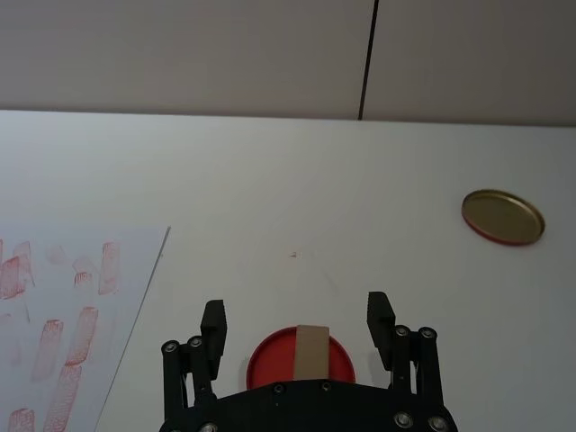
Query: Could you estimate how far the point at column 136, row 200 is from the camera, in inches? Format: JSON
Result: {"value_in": 12.9}
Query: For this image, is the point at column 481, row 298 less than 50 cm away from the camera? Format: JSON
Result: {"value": true}
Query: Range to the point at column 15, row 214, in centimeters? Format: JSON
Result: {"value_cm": 31.6}
